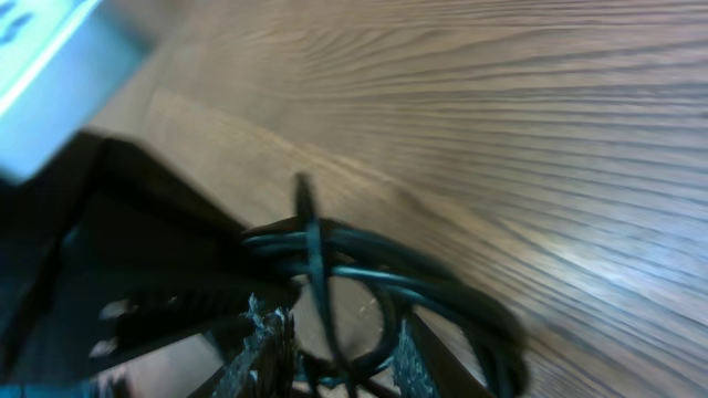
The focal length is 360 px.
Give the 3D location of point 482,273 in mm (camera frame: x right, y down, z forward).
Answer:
(75, 44, 205)

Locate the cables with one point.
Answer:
(365, 260)

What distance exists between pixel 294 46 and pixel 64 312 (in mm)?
387

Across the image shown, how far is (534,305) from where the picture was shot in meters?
0.183

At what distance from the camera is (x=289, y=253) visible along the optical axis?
4.82 inches

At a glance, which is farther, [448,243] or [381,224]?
[381,224]

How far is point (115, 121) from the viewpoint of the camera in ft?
2.400

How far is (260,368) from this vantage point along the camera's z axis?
63 mm

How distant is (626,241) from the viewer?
0.543 ft

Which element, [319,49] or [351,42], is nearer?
[351,42]

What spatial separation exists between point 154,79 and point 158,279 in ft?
2.594

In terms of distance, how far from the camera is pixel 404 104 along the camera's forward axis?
0.916 feet

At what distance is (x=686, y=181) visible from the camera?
15.7 cm

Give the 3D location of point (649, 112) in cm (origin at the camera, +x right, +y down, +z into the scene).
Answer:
(14.6, -4.2, 17.3)

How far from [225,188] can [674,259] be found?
40.4 cm

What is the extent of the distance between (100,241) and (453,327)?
0.182 m

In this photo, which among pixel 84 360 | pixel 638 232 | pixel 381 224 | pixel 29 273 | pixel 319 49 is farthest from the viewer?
pixel 319 49

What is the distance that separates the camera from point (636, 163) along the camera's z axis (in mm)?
171
